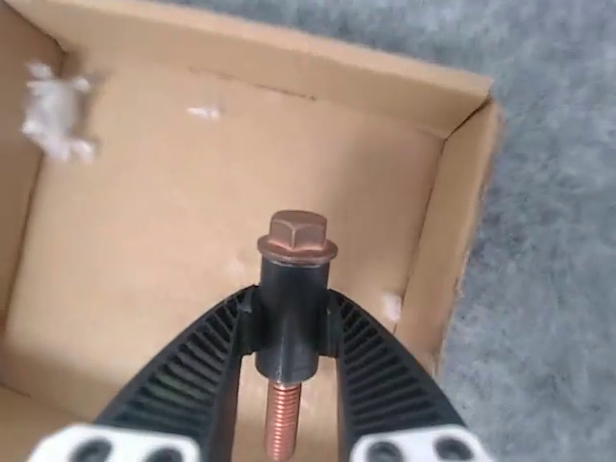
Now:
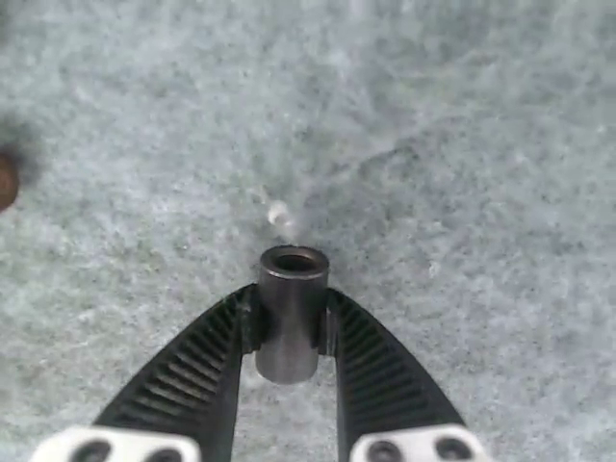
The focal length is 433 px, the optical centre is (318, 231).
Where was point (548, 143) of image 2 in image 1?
out of view
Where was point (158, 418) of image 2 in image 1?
on the gripper
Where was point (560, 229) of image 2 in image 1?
out of view
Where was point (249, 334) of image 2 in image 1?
on the gripper
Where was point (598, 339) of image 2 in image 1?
out of view
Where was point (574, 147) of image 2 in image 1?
out of view
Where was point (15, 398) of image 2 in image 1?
out of view
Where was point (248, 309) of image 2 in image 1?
on the gripper
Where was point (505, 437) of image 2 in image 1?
out of view
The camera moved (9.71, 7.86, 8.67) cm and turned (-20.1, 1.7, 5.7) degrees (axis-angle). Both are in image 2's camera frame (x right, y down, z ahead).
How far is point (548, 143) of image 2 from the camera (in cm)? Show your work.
Same point in image 1: out of view, so can't triangulate
Estimated depth ≈ 10.9 cm
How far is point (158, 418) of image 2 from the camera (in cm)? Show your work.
Same point in image 1: it moves with the camera, so can't triangulate
Estimated depth ≈ 8.0 cm
